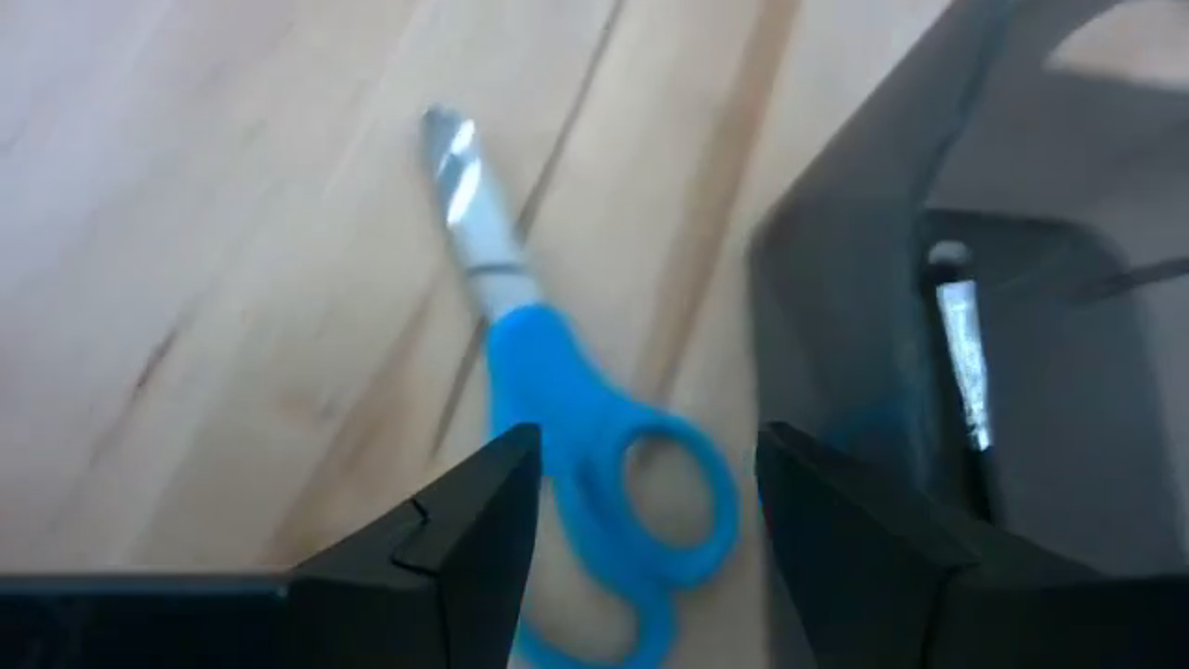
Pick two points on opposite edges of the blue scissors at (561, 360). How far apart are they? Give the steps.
Actual size ≈ 12.0 cm
Opposite edges: (426, 111), (684, 586)
Apparent size = √((684 − 426)² + (586 − 111)²) = 541 px
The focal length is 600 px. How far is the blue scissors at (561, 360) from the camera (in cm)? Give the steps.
Distance from the camera = focal length × actual size ÷ apparent size = 600 × 12.0 ÷ 541 = 13.3 cm
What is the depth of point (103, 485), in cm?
11.1
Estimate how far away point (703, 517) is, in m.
0.135
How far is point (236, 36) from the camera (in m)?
0.133
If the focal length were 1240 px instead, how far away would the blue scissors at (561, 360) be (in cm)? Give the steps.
Distance from the camera = focal length × actual size ÷ apparent size = 1240 × 12.0 ÷ 541 = 27.5 cm
